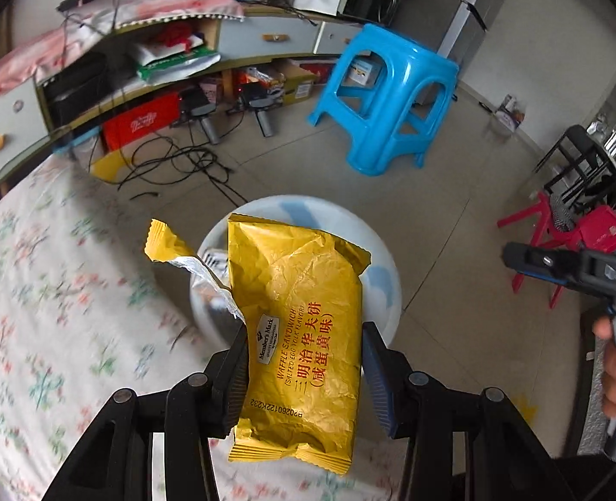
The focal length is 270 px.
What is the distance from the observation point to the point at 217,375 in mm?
74

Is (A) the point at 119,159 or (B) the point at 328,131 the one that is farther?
(B) the point at 328,131

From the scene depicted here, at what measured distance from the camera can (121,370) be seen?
0.446ft

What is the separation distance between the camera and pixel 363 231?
259mm

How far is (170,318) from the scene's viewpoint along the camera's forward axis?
0.170 meters

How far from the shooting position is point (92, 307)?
0.494 ft

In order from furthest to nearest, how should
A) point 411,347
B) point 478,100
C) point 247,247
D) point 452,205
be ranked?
point 478,100 → point 452,205 → point 411,347 → point 247,247

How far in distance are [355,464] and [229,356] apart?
14.3cm

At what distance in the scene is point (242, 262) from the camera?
4.01 inches

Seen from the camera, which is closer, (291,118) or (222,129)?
(222,129)

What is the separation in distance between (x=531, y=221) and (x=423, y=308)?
118.2cm

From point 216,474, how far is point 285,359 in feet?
0.392

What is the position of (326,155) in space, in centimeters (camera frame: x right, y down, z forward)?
(6.2, -31.7, 83.8)

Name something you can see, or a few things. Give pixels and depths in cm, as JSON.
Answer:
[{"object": "white plastic bin", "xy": [387, 281], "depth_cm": 24.7}, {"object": "crinkled yellow foil snack wrapper", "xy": [301, 329], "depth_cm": 9.1}]

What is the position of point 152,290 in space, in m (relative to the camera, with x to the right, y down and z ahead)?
(-0.122, 0.031, 0.180)

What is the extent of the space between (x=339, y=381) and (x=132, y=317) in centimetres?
15.9

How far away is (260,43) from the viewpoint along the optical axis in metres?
0.706

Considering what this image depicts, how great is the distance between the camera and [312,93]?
1073 millimetres
